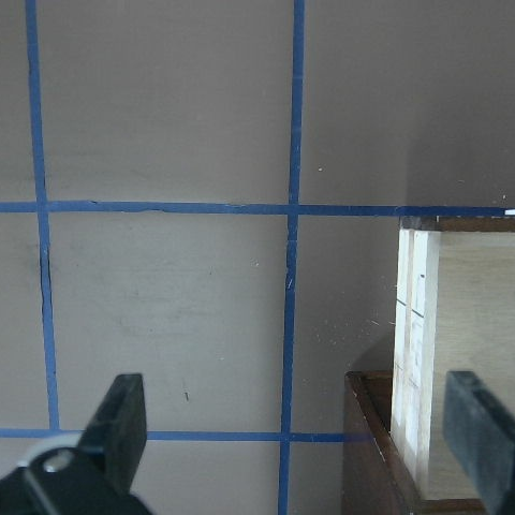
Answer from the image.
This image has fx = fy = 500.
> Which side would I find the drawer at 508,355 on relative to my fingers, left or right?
Going by the photo, right.
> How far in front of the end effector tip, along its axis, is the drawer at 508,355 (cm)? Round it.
21 cm in the pointing direction.
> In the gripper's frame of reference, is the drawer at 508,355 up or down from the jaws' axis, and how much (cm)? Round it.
Go 8 cm down.
